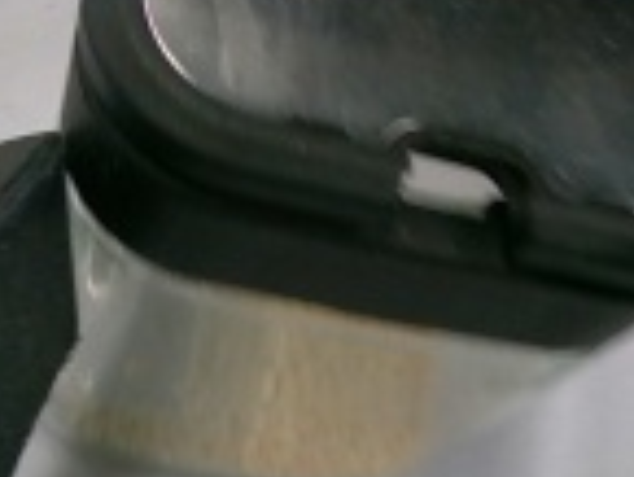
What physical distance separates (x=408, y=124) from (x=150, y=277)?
0.031 metres

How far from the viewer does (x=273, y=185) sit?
9.4 centimetres

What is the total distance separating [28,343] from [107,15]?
0.031 m

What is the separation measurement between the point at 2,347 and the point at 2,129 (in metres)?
0.101

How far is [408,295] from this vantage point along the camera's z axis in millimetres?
106

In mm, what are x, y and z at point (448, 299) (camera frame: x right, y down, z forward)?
(15, 7, 106)

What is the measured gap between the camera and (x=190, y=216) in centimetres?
9.2

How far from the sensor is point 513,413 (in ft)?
0.595

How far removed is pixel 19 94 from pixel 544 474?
12.1cm

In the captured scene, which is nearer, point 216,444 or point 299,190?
point 299,190

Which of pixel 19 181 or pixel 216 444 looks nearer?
pixel 19 181

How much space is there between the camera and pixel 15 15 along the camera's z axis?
0.186 metres

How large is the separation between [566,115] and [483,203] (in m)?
0.015

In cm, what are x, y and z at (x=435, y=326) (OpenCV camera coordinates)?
(1.4, 1.0, 11.1)

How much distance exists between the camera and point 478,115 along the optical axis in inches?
4.04

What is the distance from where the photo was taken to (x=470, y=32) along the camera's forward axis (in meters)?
0.108

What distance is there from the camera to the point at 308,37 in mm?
100

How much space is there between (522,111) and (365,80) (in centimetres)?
1.9

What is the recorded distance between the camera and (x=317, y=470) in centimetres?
15.5

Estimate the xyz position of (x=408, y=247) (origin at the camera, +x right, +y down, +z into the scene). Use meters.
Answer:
(0.010, 0.001, 0.099)
